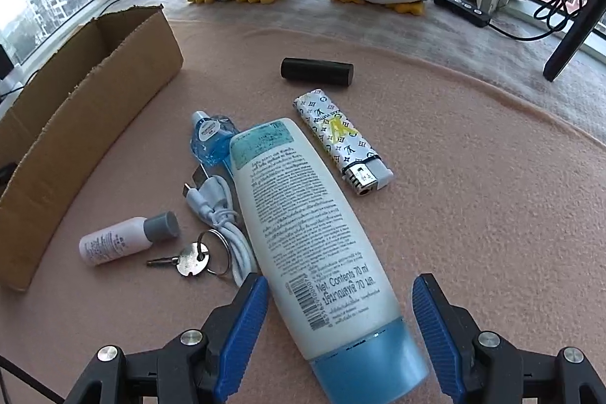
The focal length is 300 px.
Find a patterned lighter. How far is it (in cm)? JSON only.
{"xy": [361, 166], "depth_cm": 16.2}
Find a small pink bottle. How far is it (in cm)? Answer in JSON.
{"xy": [134, 235], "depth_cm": 14.1}
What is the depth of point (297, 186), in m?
0.13
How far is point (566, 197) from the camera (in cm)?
16.0
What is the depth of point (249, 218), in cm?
13.2
